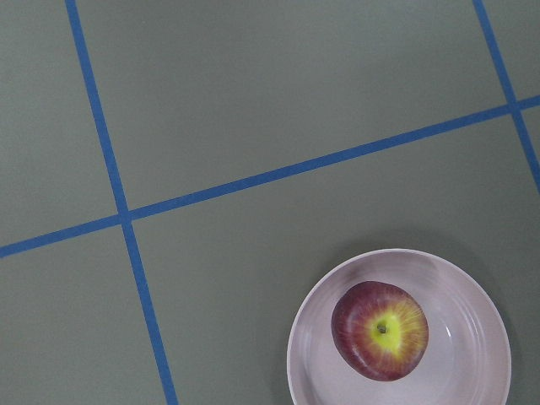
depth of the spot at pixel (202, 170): 39 centimetres
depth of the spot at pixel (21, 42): 40 centimetres
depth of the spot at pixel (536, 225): 38 centimetres
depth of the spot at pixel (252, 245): 38 centimetres
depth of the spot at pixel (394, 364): 30 centimetres
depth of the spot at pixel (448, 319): 37 centimetres
